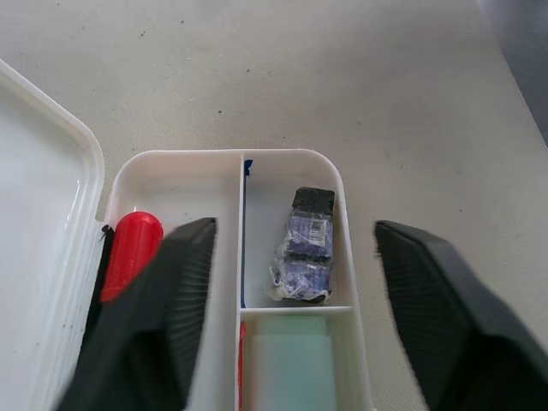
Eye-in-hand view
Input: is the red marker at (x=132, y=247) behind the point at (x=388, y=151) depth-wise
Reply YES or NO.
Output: NO.
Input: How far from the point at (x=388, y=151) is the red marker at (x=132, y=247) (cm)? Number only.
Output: 14.5
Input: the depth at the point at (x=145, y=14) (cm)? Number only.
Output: 25.8
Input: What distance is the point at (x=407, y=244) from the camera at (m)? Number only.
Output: 0.080
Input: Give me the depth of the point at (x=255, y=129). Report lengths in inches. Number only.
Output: 7.9
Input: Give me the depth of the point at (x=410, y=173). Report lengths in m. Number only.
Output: 0.187
